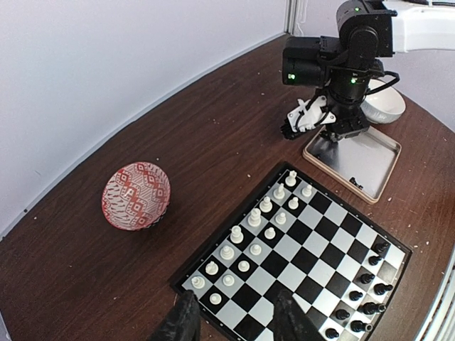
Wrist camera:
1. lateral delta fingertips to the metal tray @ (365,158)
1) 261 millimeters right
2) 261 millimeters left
1
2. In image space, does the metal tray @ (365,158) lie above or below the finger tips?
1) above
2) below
1
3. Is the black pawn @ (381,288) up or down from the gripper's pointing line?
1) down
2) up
1
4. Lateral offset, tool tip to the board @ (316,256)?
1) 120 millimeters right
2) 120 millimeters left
1
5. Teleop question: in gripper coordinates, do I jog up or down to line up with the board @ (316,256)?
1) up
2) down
2
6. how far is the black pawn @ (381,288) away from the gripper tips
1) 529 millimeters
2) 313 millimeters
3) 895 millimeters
2
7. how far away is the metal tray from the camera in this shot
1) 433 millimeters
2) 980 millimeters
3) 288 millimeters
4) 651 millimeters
1
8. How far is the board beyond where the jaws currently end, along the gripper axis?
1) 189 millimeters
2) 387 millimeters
1
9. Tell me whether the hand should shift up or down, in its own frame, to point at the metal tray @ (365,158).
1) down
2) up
1
